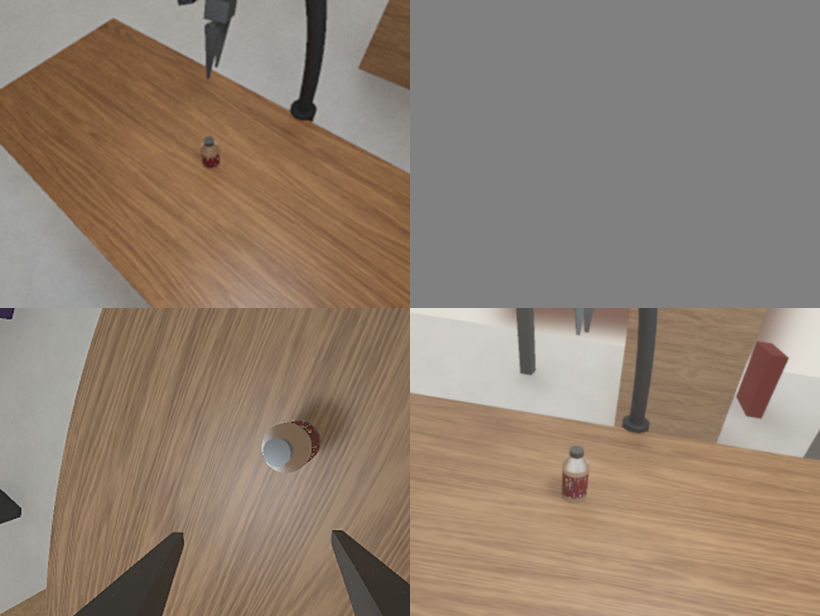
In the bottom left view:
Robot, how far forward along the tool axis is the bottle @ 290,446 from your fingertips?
It's 22.2 cm.
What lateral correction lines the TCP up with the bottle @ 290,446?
Something like 3.6 cm to the right.
